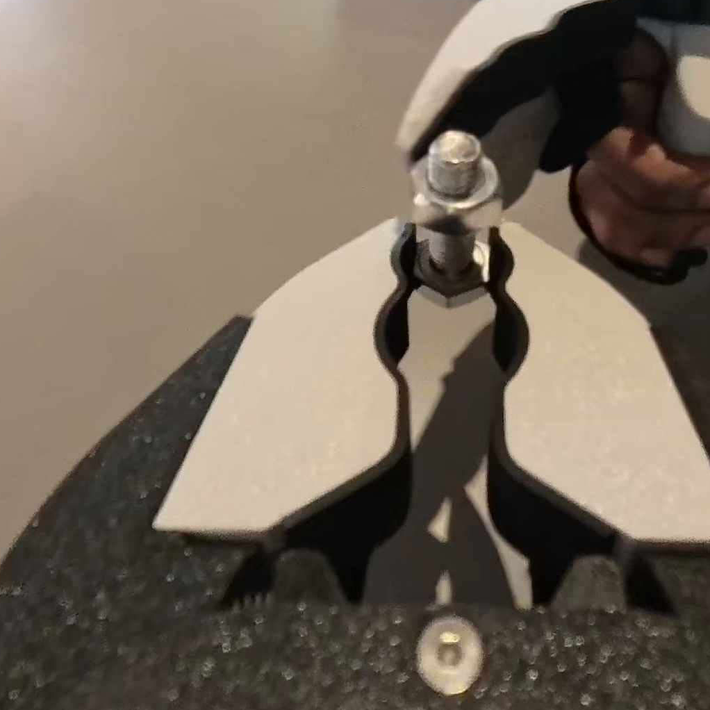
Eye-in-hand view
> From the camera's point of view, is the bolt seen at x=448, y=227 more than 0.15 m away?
No.
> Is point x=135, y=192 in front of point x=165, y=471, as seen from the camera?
No.
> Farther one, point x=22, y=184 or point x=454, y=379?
Point x=22, y=184.
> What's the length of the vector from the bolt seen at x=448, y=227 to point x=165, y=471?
0.060 m.
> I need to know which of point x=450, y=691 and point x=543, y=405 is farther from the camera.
Point x=543, y=405.
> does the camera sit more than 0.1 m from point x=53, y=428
Yes.
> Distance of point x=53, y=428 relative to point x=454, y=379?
0.143 m.
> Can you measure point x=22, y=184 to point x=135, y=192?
0.051 m.
